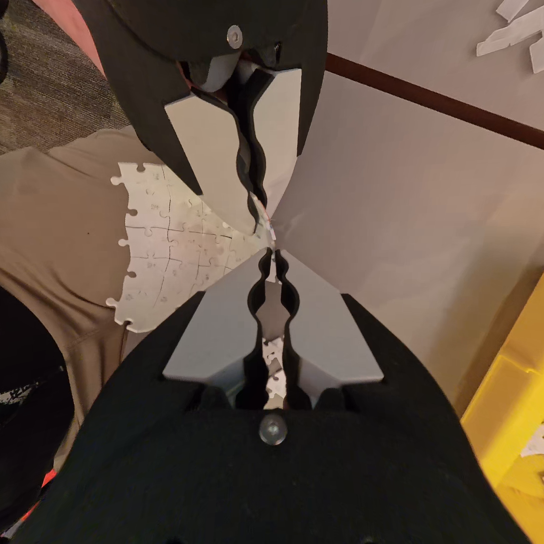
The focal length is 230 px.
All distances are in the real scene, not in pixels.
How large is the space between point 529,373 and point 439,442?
0.13m

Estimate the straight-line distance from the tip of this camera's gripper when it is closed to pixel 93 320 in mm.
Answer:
331

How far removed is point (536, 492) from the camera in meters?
0.19

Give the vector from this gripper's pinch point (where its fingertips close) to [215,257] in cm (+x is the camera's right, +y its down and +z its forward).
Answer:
(-4.7, 0.3, 3.4)

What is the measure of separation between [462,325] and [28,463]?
45.6 centimetres

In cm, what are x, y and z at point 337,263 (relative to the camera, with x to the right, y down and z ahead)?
(5.2, -0.7, 18.3)

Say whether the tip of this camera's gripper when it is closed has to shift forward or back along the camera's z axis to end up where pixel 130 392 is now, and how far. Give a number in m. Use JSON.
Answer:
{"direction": "back", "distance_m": 0.093}

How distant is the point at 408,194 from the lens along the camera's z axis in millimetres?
161

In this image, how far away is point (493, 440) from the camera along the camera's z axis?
0.455 ft

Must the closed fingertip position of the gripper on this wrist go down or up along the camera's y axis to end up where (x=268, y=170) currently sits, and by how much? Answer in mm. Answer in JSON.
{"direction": "up", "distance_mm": 42}

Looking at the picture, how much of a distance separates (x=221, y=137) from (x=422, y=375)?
0.391 feet

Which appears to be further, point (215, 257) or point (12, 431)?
point (12, 431)

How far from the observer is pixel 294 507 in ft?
0.13

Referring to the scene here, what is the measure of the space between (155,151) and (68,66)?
131.9 cm

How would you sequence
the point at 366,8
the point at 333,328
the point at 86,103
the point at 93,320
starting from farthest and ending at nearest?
1. the point at 86,103
2. the point at 93,320
3. the point at 366,8
4. the point at 333,328

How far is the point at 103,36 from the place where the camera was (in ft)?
0.23

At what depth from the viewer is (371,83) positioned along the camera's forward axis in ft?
0.52

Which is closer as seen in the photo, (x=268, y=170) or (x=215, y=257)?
(x=268, y=170)

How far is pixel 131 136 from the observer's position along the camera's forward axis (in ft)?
0.89

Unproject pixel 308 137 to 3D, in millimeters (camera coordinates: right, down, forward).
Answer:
(26, -98, 166)

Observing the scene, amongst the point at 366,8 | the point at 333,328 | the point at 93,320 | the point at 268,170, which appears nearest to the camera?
the point at 333,328

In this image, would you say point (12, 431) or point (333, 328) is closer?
point (333, 328)

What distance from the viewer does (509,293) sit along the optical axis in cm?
16.2

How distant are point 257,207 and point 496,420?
0.20 m

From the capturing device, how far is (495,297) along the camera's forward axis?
0.16 metres

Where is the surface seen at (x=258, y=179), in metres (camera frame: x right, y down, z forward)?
(-0.008, -0.054, 0.134)

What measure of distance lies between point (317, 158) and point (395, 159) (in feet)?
0.17
